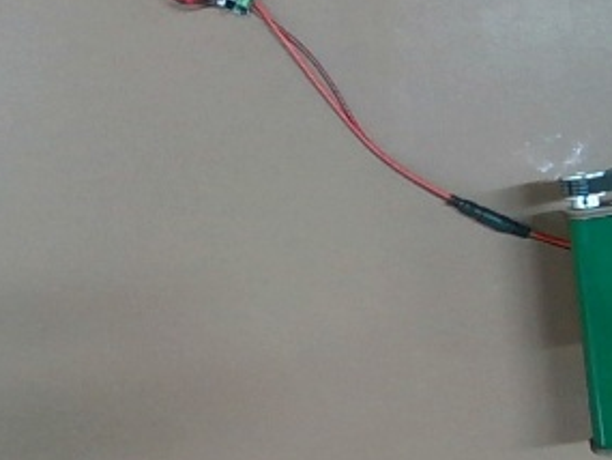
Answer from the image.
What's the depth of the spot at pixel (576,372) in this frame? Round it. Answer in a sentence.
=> In this image, the depth of the spot at pixel (576,372) is roughly 24 inches.
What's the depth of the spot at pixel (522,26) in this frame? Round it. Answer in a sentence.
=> In this image, the depth of the spot at pixel (522,26) is roughly 22 inches.
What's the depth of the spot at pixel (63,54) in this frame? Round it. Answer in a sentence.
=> In this image, the depth of the spot at pixel (63,54) is roughly 22 inches.
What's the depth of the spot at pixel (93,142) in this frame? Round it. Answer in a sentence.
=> In this image, the depth of the spot at pixel (93,142) is roughly 23 inches.
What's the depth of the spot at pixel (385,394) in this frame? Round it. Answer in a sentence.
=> In this image, the depth of the spot at pixel (385,394) is roughly 24 inches.
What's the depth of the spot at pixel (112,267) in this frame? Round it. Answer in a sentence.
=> In this image, the depth of the spot at pixel (112,267) is roughly 23 inches.
